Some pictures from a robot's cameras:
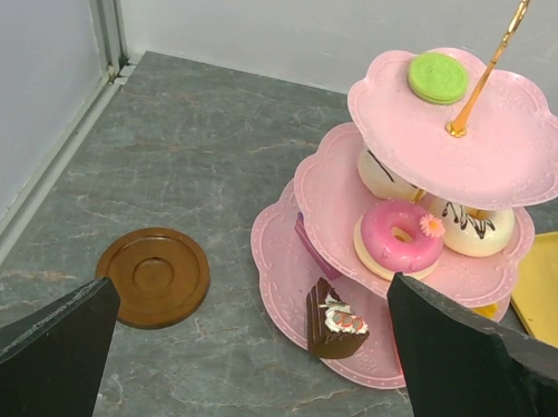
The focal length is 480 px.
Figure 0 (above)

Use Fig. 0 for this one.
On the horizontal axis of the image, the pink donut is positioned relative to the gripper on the right.
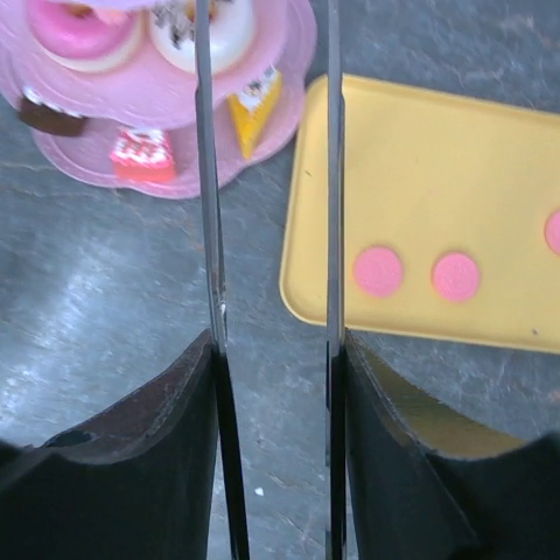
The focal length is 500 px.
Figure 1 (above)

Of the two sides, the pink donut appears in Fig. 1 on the left.
